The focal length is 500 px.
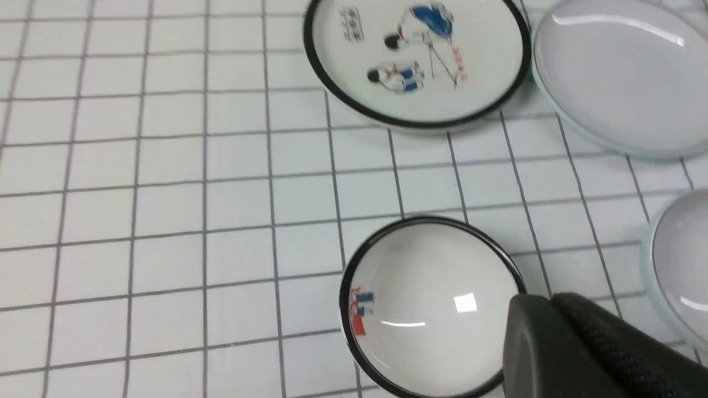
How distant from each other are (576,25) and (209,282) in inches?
14.64

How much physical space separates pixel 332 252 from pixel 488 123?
166mm

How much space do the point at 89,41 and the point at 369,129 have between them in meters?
0.23

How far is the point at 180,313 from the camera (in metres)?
0.33

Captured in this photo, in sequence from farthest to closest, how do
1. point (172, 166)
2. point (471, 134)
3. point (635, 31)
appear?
point (635, 31)
point (471, 134)
point (172, 166)

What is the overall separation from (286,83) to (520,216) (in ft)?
0.68

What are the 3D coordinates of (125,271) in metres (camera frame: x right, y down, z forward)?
(-0.153, 0.044, 0.333)

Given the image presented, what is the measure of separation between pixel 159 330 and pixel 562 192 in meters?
0.31

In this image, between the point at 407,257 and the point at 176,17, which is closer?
the point at 407,257

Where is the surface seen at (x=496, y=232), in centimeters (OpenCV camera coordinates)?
(10.4, 2.0, 36.8)

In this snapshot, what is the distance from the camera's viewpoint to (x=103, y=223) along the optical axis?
34.3 cm

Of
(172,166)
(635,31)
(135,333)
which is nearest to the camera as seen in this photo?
(135,333)

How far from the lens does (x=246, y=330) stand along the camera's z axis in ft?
1.07

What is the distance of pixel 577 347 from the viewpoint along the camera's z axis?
0.09 meters

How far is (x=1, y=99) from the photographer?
369 millimetres

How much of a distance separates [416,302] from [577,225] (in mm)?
142

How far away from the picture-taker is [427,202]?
0.37 metres

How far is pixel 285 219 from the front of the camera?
35.6 centimetres

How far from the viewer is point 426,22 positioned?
0.43 m

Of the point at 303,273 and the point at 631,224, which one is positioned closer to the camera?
the point at 303,273

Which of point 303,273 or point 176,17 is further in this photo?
point 176,17

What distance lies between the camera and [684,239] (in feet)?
1.24

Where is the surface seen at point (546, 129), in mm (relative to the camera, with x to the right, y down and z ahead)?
(154, -62, 405)
